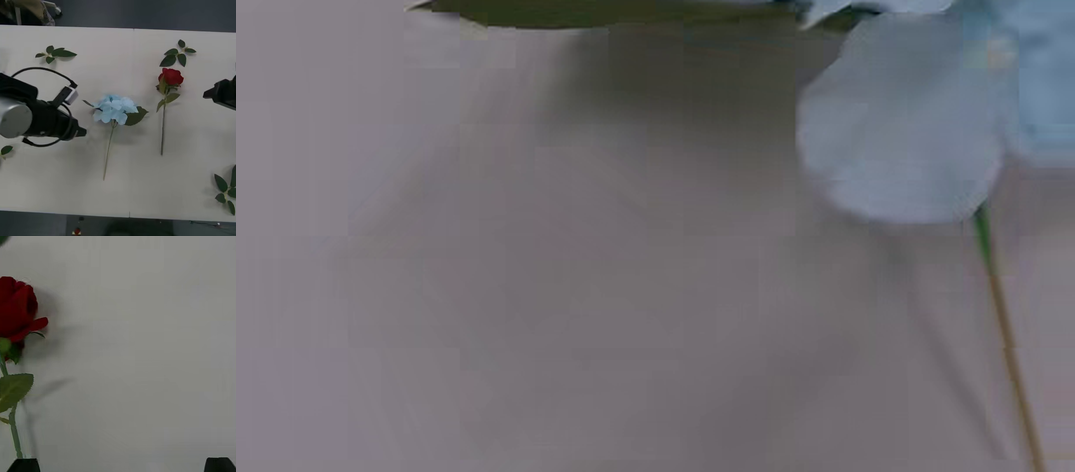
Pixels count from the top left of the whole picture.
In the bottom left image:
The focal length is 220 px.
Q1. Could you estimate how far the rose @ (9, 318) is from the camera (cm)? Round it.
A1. ~20 centimeters

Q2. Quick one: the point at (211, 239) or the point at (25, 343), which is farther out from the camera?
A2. The point at (25, 343)

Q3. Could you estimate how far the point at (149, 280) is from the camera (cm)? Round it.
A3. ~20 centimeters

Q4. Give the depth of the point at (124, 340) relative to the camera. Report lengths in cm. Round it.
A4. ~21 centimeters

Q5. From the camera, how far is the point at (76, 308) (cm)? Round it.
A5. ~22 centimeters

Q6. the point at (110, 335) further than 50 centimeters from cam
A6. No

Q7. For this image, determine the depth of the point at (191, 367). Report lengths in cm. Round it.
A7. ~20 centimeters

